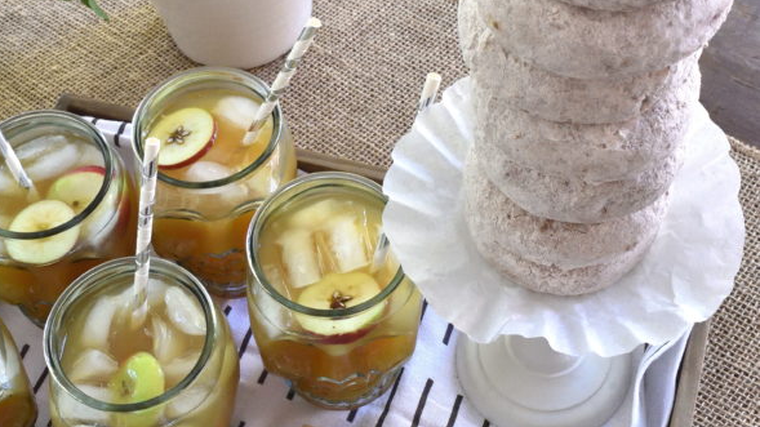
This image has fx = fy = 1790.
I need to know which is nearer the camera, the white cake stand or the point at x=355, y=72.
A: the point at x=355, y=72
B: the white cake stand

B

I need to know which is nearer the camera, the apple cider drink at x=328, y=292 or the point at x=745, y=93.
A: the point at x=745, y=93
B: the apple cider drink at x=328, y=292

B

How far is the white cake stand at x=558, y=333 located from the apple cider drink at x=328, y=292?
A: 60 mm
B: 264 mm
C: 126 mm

C

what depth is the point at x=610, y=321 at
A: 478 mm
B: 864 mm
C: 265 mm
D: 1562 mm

B

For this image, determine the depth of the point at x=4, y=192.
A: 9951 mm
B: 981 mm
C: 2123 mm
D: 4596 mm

B

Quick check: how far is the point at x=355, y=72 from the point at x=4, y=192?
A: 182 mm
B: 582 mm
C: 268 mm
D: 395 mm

C

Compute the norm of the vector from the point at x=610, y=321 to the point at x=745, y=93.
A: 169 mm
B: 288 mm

B

